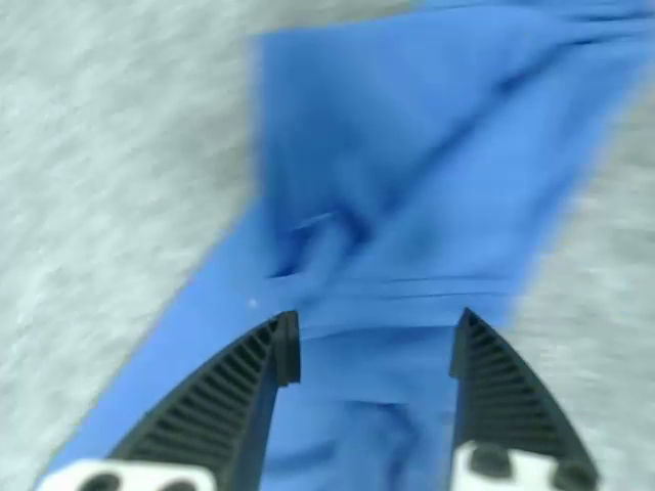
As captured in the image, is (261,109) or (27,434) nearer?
(261,109)

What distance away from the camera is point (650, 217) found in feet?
0.570

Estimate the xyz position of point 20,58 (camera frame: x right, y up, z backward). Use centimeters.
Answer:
(-13.7, 8.4, -20.7)

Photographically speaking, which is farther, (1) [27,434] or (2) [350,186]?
(1) [27,434]

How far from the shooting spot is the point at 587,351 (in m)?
0.179

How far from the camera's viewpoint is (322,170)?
0.621 ft

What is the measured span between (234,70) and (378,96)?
61mm

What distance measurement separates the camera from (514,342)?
183 millimetres

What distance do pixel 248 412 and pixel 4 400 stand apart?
185 millimetres

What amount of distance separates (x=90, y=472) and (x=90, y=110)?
0.175 m

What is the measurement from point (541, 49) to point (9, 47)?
22.7 cm

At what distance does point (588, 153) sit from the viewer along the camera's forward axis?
175 mm

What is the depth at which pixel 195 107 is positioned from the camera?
196mm

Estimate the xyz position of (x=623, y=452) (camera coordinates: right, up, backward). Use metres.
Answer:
(0.116, -0.080, -0.179)

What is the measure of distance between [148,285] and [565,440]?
0.171m

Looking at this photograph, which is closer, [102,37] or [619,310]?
[619,310]

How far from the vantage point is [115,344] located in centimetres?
20.6

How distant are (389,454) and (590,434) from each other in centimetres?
7.8

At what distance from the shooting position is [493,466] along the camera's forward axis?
0.074m

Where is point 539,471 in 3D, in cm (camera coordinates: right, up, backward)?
(3.4, -3.6, -7.3)

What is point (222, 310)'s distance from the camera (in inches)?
7.82
